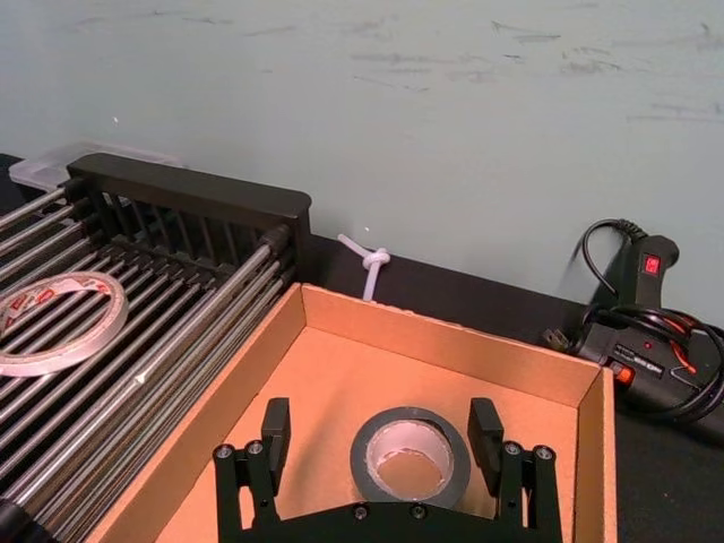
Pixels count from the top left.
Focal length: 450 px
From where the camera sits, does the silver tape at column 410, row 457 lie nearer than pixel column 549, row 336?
yes

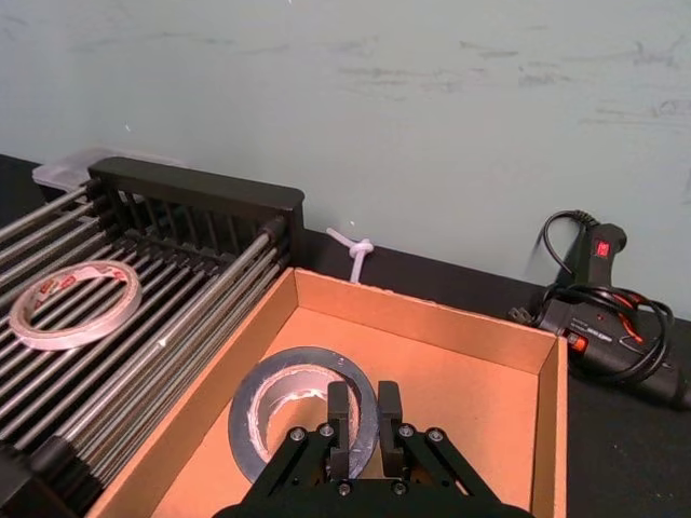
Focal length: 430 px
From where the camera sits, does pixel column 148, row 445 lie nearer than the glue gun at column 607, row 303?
yes

